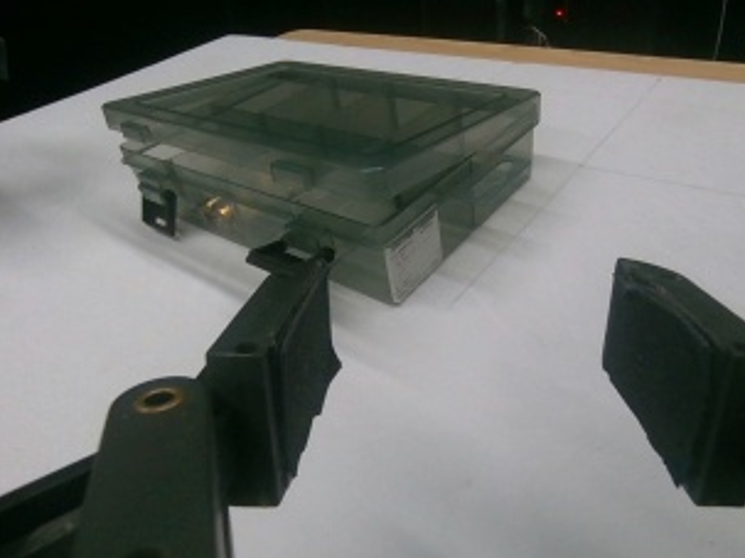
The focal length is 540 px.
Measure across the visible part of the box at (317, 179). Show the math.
Physical size ≈ 20.8 cm
Edges: (123, 156), (501, 201)
Size in the image = sqrt((501 - 123)^2 + (201 - 156)^2) = 381 px
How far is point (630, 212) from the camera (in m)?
0.262
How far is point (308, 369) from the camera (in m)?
0.085
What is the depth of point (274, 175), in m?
0.220
